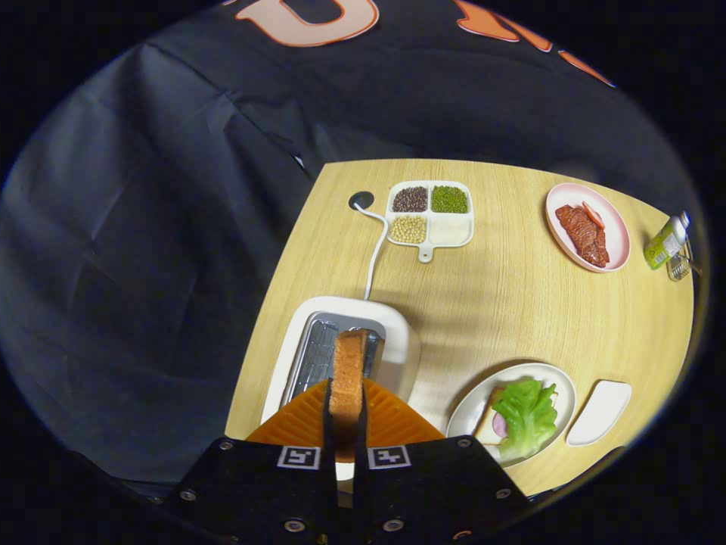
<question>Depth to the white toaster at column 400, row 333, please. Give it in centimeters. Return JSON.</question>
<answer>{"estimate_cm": 20.1}</answer>
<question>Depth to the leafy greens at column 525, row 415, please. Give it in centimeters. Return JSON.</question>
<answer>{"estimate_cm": 21.2}</answer>
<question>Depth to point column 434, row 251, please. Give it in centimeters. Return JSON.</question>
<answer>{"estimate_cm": 40.0}</answer>
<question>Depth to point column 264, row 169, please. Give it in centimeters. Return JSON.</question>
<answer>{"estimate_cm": 72.0}</answer>
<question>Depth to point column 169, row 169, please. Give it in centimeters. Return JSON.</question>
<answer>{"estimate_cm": 48.6}</answer>
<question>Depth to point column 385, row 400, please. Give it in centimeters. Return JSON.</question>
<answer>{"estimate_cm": 10.9}</answer>
